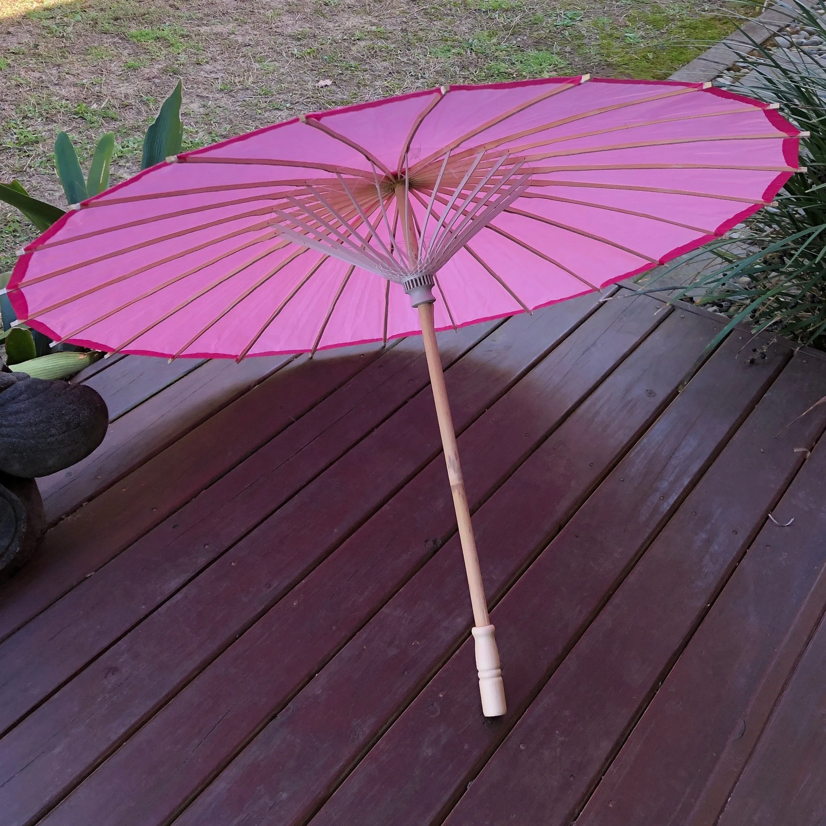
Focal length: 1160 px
Is the wooden parasol shaft less than 2.8 m out from the lens? -> Yep.
How far off is the spot at (573, 699) from whoever took this picture, in m? -> It's about 1.15 m away.
Distance between the parasol canopy at (406, 226) and the wooden parasol shaft at (464, 527) please
Give it in m. -> About 0.30 m.
How far back from the lens is the green plant leaf at (56, 364), in m? -> 1.46 m or so.
